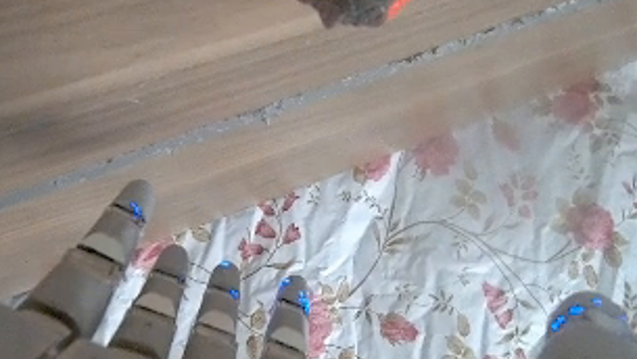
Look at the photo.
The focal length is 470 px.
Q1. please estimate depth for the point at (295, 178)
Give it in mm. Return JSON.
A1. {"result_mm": 490}

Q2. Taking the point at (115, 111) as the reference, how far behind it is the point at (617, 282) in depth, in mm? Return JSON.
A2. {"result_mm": 407}

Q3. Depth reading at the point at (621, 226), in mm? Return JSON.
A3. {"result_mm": 633}

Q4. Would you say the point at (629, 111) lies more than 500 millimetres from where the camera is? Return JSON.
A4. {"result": true}

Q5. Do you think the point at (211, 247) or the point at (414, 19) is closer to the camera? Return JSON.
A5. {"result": "point at (414, 19)"}

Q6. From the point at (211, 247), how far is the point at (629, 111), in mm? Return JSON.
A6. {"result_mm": 580}

